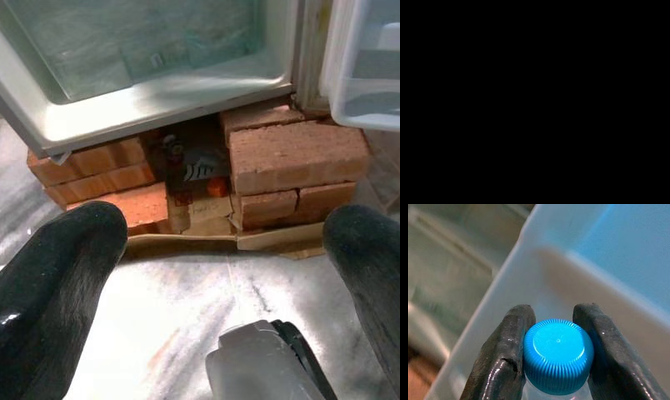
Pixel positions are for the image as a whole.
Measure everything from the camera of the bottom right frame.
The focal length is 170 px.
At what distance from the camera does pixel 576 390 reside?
0.220 ft

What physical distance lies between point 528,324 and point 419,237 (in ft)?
1.679

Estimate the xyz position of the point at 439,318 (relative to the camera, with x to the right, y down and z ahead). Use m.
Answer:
(-0.299, 0.055, 0.502)

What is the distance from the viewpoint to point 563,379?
63 millimetres

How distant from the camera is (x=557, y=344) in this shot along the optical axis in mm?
69

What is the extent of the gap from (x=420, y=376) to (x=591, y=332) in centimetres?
47.9

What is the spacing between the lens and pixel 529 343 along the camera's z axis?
0.070m

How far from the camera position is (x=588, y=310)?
8.3 centimetres

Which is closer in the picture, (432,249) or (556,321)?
(556,321)

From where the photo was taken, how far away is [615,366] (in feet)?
0.183

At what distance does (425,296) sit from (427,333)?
11.7 centimetres

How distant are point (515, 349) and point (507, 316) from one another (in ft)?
0.060

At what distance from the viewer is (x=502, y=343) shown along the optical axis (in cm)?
6.2

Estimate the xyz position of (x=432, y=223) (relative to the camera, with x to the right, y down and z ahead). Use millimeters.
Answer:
(-282, -206, 443)

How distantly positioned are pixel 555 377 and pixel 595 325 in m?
0.027

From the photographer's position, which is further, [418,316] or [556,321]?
[418,316]

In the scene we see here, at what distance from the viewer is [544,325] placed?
7.7cm

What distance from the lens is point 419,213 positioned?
0.444m

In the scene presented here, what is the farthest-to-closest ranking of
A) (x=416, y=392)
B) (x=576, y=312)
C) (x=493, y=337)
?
(x=416, y=392) → (x=576, y=312) → (x=493, y=337)

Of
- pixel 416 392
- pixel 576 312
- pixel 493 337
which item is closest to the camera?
pixel 493 337

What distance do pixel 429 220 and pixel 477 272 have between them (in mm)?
195
